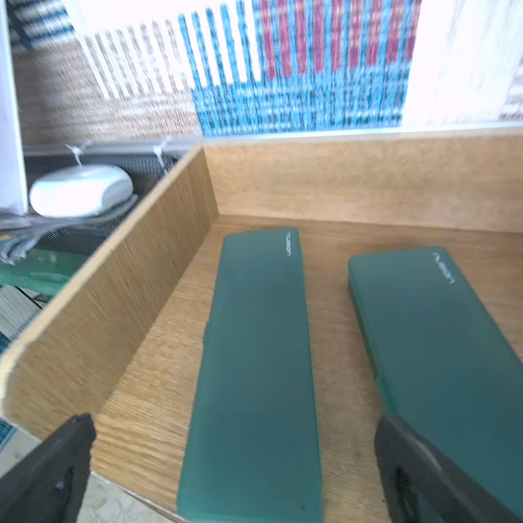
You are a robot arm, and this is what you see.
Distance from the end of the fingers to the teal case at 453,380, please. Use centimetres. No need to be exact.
13
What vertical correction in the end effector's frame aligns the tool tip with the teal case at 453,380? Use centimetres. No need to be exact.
3 down
